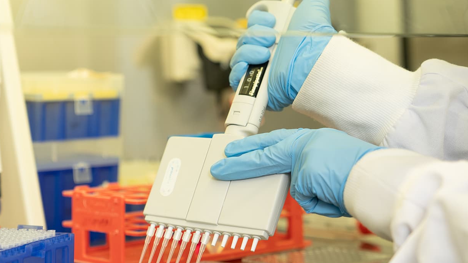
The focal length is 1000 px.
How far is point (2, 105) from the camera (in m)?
1.036
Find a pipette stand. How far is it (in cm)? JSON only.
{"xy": [13, 134], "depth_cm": 102.8}
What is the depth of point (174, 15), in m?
0.799
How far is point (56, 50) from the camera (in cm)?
132.5
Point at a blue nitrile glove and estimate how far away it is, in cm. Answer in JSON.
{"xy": [299, 159], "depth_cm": 82.2}
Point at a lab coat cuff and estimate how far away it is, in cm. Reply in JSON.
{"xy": [356, 90], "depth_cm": 91.3}
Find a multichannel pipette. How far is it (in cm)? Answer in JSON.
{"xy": [208, 192], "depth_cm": 81.7}
